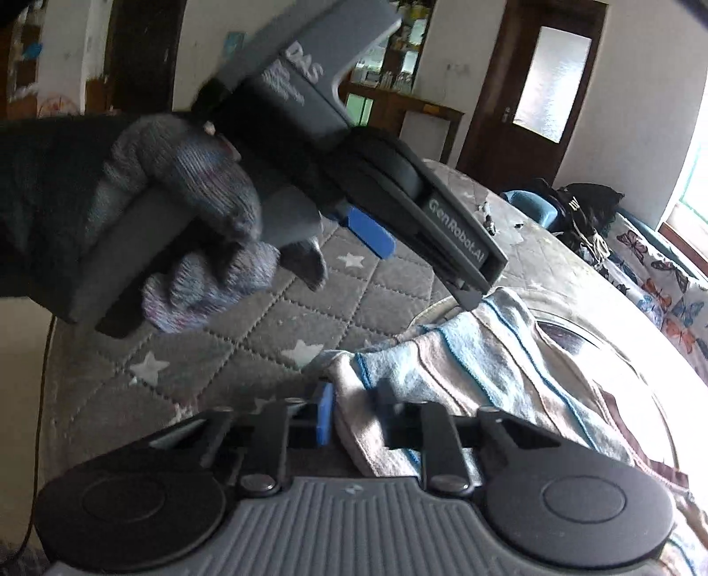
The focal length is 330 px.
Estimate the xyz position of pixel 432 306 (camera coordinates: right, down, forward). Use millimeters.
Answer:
(64, 0, 262)

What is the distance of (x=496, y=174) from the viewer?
89.88 inches

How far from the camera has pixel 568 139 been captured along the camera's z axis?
5.271ft

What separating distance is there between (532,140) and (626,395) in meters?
2.45

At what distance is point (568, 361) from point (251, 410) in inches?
9.21

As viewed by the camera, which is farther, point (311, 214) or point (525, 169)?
point (525, 169)

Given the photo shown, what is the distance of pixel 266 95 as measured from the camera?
8.6 centimetres

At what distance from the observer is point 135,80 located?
2.85m

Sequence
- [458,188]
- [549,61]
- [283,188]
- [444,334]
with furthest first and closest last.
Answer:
[549,61] > [458,188] > [444,334] > [283,188]

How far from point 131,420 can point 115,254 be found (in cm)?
8.6

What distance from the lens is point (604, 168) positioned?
144.3 centimetres

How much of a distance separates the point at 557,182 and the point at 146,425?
2.36 m

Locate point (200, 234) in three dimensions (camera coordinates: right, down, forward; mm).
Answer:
(-60, -28, 117)

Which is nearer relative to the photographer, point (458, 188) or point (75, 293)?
point (75, 293)

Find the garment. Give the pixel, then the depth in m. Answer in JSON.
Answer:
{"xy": [487, 355], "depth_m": 0.206}

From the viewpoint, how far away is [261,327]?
0.671ft

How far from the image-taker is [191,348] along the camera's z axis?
0.18 metres

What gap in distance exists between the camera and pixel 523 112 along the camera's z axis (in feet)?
6.86
